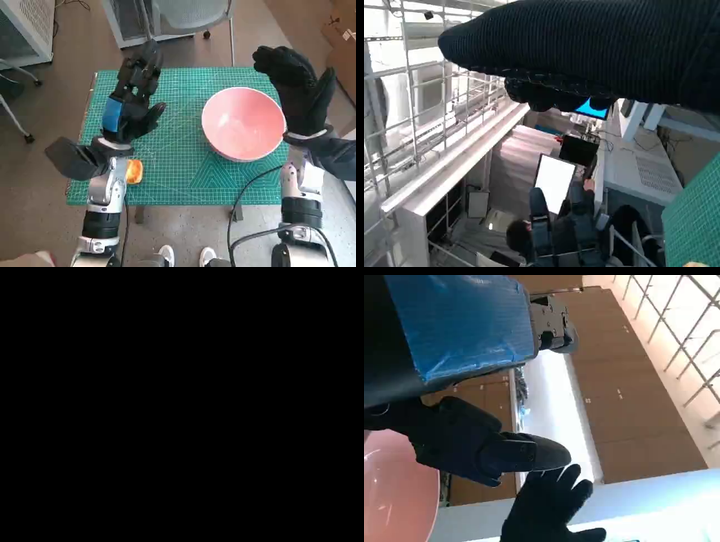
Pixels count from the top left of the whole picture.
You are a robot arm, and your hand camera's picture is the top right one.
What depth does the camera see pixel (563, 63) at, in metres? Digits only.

0.064

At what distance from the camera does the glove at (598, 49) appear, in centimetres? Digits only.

5.9

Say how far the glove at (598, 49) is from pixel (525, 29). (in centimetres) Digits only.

2.2

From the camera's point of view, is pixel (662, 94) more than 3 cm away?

yes

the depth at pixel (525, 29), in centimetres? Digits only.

6.5

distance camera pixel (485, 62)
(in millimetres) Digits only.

74

